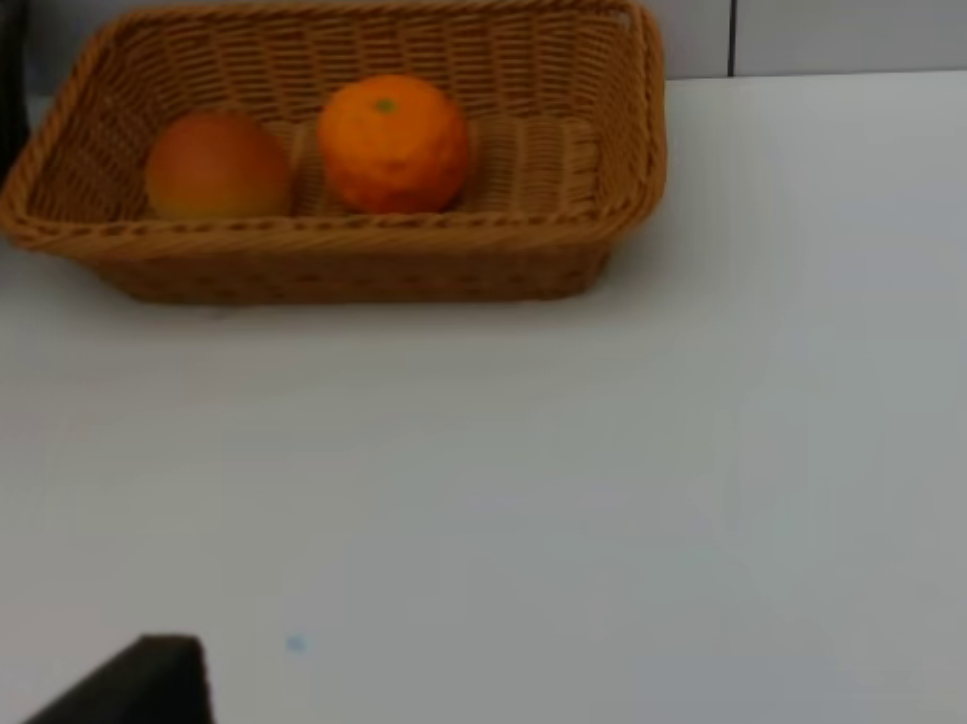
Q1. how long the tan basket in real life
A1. 30.5 cm, roughly.

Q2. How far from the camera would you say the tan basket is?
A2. 53.1 cm from the camera.

